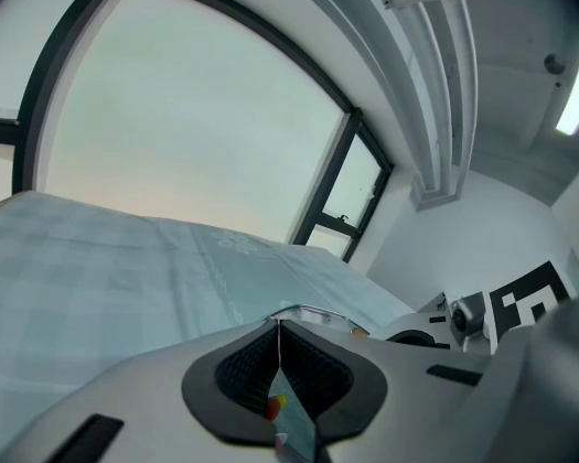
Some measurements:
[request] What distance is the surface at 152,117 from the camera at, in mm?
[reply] 519 millimetres
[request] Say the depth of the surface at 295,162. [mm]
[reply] 1064 millimetres
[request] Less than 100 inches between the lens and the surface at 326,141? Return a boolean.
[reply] true
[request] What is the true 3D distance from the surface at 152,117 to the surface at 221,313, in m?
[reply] 0.854 metres
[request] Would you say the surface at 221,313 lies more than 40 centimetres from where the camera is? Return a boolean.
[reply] false
